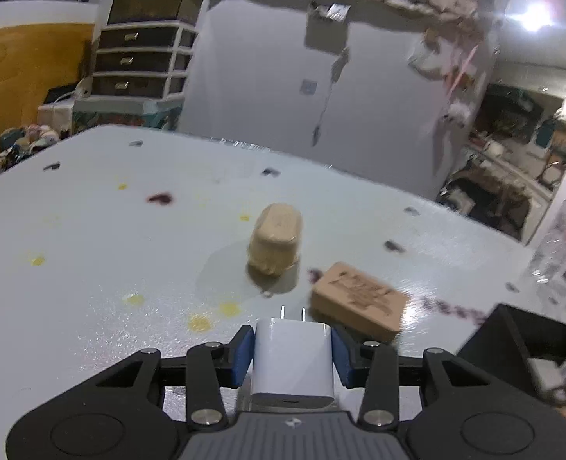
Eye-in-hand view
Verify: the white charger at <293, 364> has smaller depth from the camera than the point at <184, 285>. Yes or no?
yes
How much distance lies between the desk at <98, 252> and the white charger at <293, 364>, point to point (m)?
0.198 m
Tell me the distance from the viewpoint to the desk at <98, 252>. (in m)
0.217 m
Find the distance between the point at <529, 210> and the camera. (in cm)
94.9 cm
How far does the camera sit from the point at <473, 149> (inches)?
94.2 in
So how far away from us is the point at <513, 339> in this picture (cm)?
14.5 cm
